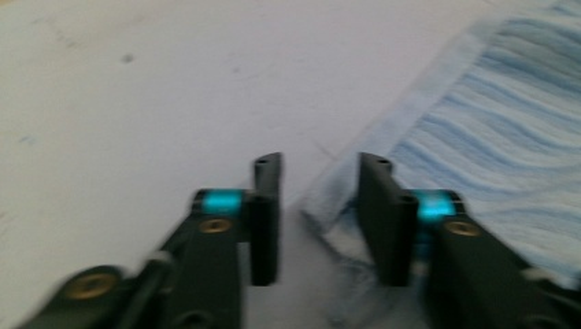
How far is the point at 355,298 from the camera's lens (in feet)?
0.317

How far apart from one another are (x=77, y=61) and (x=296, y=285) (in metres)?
0.160

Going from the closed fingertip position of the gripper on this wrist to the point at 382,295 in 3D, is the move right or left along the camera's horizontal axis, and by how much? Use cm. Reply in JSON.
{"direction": "right", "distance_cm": 1.8}

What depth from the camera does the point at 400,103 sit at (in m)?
0.137

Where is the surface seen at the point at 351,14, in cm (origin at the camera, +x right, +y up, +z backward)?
(3.5, 8.7, -17.1)

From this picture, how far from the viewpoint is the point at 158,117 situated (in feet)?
0.446

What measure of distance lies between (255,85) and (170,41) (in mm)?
59

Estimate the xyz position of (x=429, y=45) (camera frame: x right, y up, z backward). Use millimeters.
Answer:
(74, 63, -157)

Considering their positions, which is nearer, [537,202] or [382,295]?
[382,295]

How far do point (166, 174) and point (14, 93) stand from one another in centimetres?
9.6

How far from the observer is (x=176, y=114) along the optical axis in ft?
0.448

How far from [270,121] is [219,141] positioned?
0.079 ft

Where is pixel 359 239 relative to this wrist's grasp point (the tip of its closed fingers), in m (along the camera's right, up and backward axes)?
(0.011, -0.015, 0.024)

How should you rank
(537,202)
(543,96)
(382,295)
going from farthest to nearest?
(543,96) > (537,202) > (382,295)

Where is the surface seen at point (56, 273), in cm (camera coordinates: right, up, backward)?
(-8.1, -3.8, -10.2)

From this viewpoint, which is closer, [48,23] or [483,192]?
[483,192]

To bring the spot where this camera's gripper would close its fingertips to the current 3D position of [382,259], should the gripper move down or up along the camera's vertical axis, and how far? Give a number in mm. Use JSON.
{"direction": "down", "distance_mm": 17}

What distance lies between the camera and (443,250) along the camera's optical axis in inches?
2.58

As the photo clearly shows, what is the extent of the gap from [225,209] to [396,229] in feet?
0.142

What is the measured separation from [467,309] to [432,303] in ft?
0.060

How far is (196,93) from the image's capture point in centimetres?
14.2

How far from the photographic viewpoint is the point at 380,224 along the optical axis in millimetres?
79

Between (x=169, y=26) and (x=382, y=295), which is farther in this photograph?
(x=169, y=26)

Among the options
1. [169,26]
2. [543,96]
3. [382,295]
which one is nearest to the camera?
[382,295]

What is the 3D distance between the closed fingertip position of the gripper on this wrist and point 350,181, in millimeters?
15

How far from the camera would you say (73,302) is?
5.1cm

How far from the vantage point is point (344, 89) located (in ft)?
0.467
